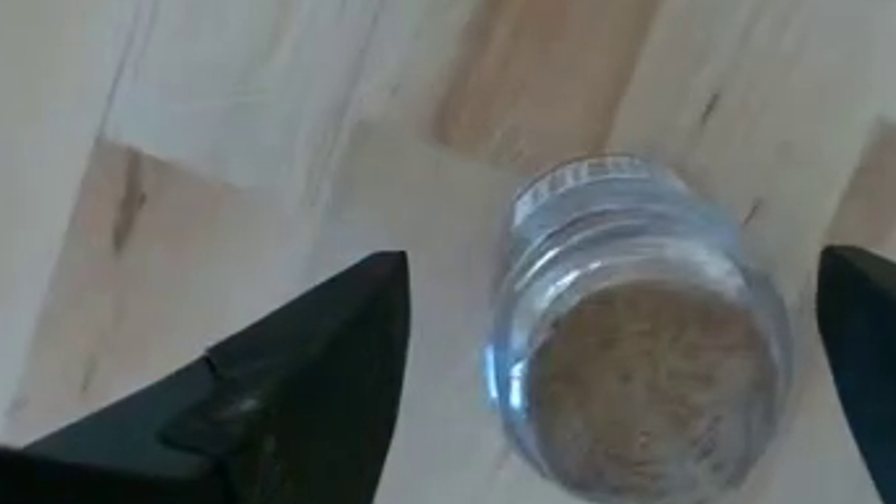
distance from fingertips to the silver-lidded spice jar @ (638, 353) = 0.5 inches
